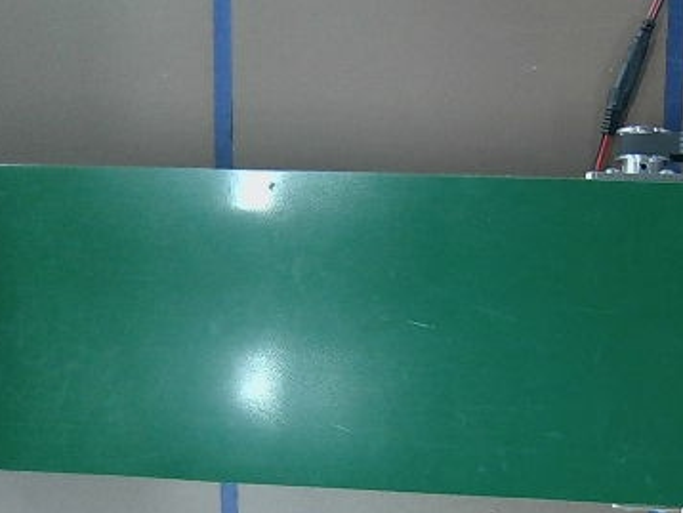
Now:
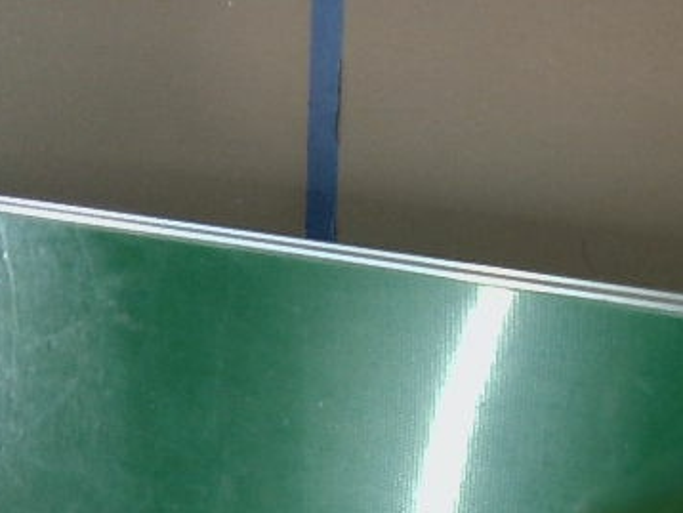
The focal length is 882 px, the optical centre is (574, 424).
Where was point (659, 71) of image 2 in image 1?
[397, 95]
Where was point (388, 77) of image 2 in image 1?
[258, 107]
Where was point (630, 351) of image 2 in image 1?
[390, 195]
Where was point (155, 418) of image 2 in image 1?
[158, 264]
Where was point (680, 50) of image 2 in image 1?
[406, 85]
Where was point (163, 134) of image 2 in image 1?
[125, 148]
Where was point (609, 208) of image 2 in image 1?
[381, 164]
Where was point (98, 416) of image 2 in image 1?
[125, 268]
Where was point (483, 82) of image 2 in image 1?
[310, 107]
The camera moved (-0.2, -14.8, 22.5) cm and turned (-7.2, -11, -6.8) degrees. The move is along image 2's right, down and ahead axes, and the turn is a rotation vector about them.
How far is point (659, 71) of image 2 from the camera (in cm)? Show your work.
Same point in image 1: (397, 95)
Lens distortion: small
With the camera's turn undone = (397, 95) rotated by (7.2, 11, 6.8) degrees = (612, -41)
Disparity in y = -41 - 71 = -112 px
Pixels from centre = -41 - 424 = -465 px
Depth = (focal length × move down - pixels from centre × move ahead) / disparity = (882 × (-14.8) - (-465) × 22.5) / (-112) = (-13053.6 - (-10462.5)) / (-112) = -2591.1 / (-112) = 23.1 cm
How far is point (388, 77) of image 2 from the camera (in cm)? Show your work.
Same point in image 1: (258, 107)
Lens distortion: small
With the camera's turn undone = (258, 107) rotated by (7.2, 11, 6.8) degrees = (472, -33)
Disparity in y = -33 - 77 = -110 px
Pixels from centre = -33 - 424 = -457 px
Depth = (focal length × move down - pixels from centre × move ahead) / disparity = (882 × (-14.8) - (-457) × 22.5) / (-110) = (-13053.6 - (-10282.5)) / (-110) = -2771.1 / (-110) = 25.2 cm
